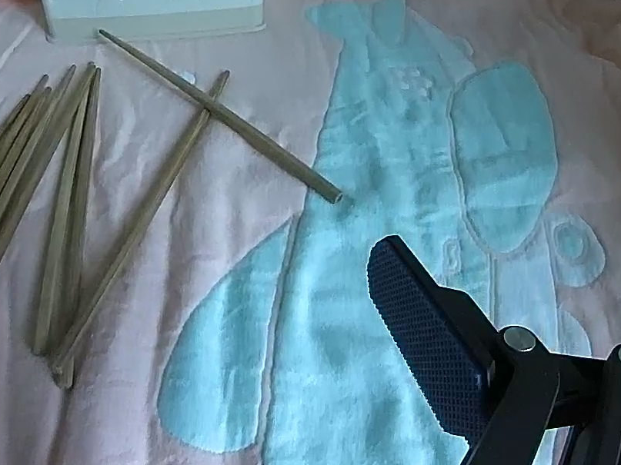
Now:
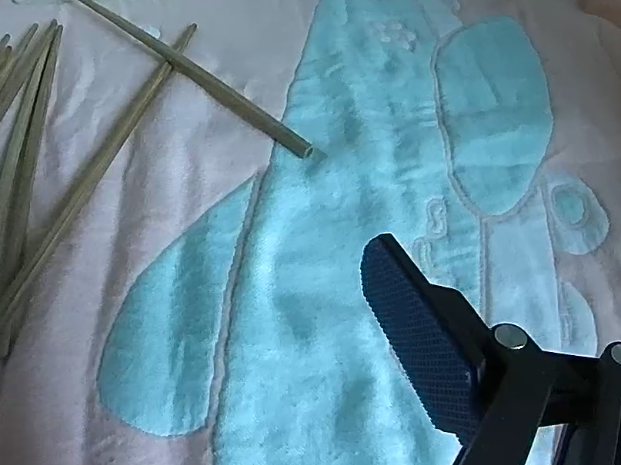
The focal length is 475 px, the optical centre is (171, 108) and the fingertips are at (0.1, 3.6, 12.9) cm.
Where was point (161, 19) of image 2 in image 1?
[194, 64]
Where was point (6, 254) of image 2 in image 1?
[64, 295]
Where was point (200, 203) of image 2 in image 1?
[243, 244]
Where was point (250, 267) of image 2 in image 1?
[290, 304]
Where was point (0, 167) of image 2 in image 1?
[51, 211]
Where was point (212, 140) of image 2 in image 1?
[251, 185]
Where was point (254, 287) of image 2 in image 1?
[294, 322]
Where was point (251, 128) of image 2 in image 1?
[285, 175]
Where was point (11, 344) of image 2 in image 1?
[75, 376]
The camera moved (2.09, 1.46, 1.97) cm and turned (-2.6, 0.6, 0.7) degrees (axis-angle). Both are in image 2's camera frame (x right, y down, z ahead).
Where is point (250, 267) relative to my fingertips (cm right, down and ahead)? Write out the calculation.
In image 1: (290, 304)
Lens distortion: too large to triangulate
Estimated depth ≈ 18.0 cm
Right of the camera ≈ 3.1 cm
Down from the camera ≈ 6.4 cm
Offset = (right, down, depth) - fingertips = (3.1, 6.4, 18.0) - (0.1, 3.6, 12.9) = (3.0, 2.8, 5.1) cm
If I closed now, would that point be between the fingertips? no
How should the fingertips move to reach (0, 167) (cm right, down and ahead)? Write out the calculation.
In image 1: (51, 211)
Lens distortion: too large to triangulate
Estimated depth ≈ 23.7 cm
Right of the camera ≈ -9.0 cm
Down from the camera ≈ 3.1 cm
Offset = (right, down, depth) - fingertips = (-9.0, 3.1, 23.7) - (0.1, 3.6, 12.9) = (-9.1, -0.5, 10.8) cm
If I closed now, would that point be between the fingertips? no
